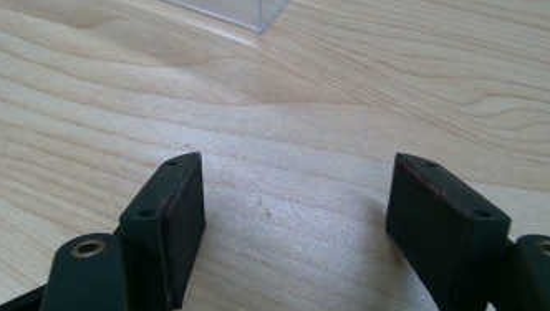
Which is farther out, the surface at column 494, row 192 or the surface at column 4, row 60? The surface at column 4, row 60
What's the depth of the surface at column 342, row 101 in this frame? 13.2 centimeters
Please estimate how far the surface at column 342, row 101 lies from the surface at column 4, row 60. 13.3 centimeters
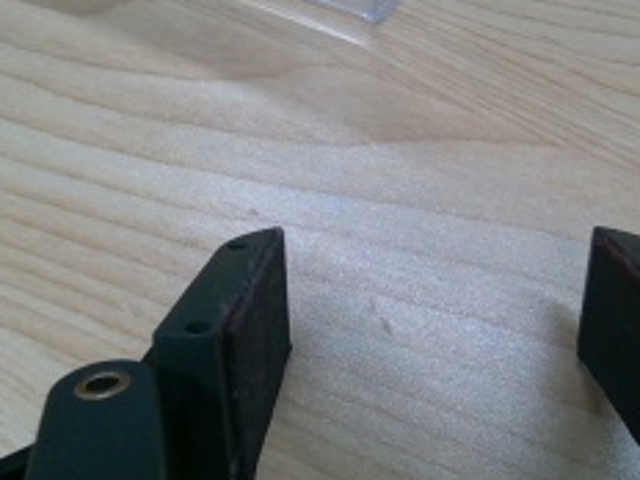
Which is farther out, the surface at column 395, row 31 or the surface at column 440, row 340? The surface at column 395, row 31
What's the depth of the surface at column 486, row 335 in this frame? 10.6 centimeters
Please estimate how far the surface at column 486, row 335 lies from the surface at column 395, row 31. 8.1 centimeters
